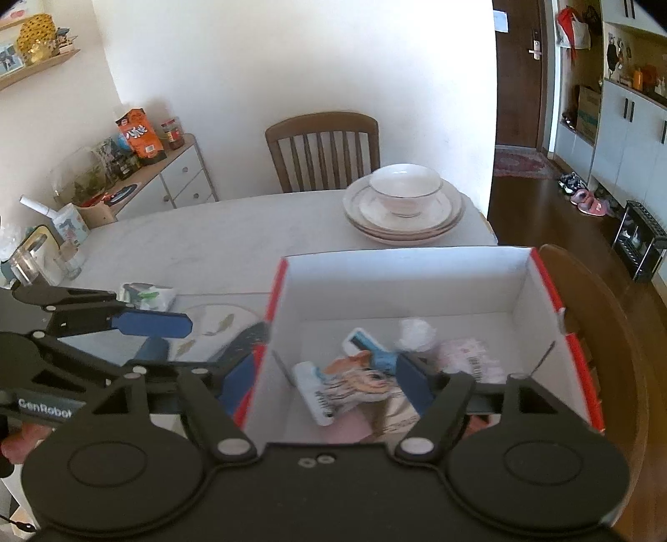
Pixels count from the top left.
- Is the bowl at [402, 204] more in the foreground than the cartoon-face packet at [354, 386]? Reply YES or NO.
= NO
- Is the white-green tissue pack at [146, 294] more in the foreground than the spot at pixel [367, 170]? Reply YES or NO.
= YES
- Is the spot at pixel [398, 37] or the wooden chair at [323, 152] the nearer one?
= spot at pixel [398, 37]
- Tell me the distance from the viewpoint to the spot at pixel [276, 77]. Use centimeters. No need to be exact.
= 98
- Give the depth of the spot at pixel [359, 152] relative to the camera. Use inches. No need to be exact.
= 43
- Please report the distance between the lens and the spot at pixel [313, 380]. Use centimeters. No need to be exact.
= 30
